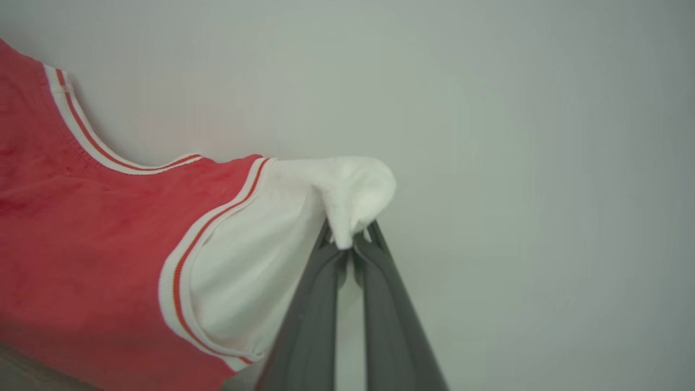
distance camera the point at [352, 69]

Along the camera's viewing axis, the point at [352, 69] is 181 millimeters out.

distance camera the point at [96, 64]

Along the camera's viewing axis, the point at [96, 64] is 197 millimeters out.

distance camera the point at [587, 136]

Along the camera's viewing axis, the point at [587, 136] is 206 millimeters out.

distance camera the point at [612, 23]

Along the camera's viewing axis, the point at [612, 23] is 178 millimeters out.

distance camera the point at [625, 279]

Along the camera's viewing axis, the point at [625, 279] is 231 millimeters out.

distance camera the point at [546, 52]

Along the camera's viewing axis, the point at [546, 52] is 187 millimeters out.

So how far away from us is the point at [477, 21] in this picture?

In this image, the depth of the point at [477, 21] is roughly 182 millimeters.

